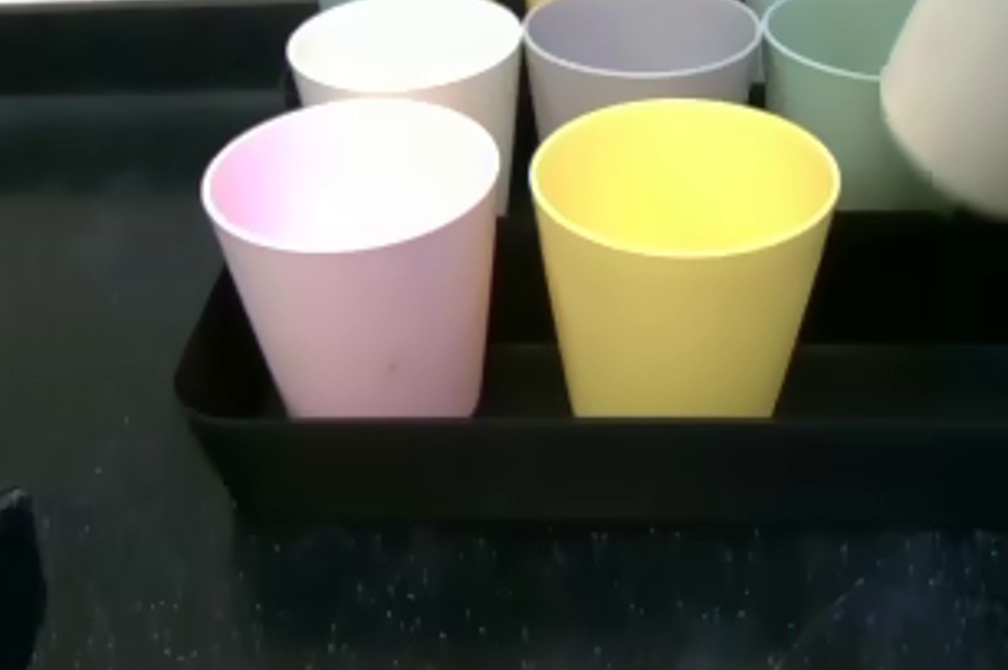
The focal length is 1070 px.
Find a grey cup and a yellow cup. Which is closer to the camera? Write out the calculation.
Grey cup: pixel (632, 41), depth ≈ 35.8 cm
Yellow cup: pixel (684, 185), depth ≈ 28.6 cm
Comparison: 28.6 < 35.8
Closer to the camera: yellow cup
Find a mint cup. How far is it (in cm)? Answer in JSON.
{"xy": [835, 24], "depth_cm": 34.2}
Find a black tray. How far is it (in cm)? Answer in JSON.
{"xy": [1006, 385], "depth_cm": 31.2}
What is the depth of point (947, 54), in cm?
22.8
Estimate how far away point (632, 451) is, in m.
0.25
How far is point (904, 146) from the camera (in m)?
0.25
